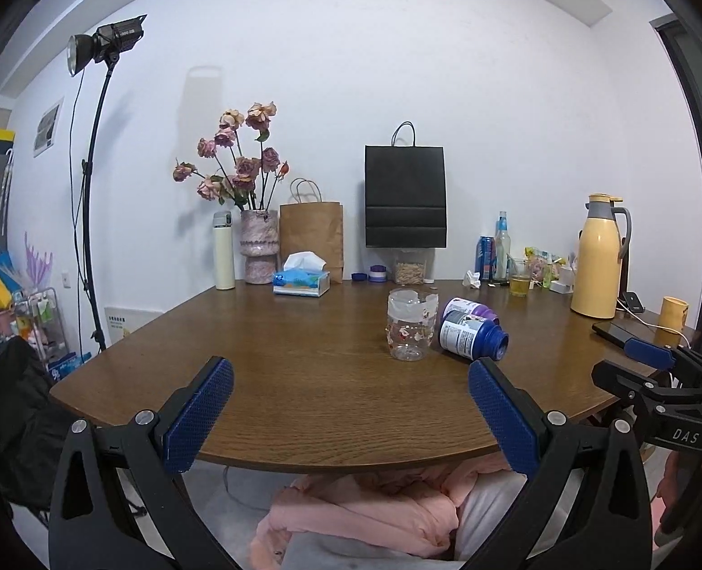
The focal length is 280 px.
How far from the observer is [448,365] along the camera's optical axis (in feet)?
1.197

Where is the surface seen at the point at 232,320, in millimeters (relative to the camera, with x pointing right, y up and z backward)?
(-239, -72, -527)

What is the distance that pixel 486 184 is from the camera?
91.1cm

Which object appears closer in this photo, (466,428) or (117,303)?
(466,428)

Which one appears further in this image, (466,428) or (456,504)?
(456,504)

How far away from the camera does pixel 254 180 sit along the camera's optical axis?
734 millimetres

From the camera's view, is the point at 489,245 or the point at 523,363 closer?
the point at 523,363

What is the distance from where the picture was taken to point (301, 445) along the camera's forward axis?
0.217 m

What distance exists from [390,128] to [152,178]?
954mm

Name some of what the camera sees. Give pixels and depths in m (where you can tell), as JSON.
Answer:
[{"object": "black bag", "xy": [405, 203], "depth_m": 0.803}, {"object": "tissue box", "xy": [301, 282], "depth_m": 0.715}, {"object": "purple cup", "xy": [470, 308]}, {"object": "blue cup", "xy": [472, 335], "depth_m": 0.348}, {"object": "brown bag", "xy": [312, 234], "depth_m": 0.878}, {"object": "flower vase", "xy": [260, 246], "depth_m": 0.826}]

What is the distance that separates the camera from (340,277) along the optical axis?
0.894m

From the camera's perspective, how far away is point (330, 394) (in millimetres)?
302

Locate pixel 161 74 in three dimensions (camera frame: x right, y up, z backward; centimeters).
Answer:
(-84.9, 93.1, -74.3)

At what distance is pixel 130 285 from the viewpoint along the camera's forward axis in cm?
94.6

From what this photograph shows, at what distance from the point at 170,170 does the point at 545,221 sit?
5.044ft

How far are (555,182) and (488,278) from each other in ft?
1.864

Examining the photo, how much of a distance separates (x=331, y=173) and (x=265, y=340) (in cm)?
65.8

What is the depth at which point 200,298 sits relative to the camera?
668mm
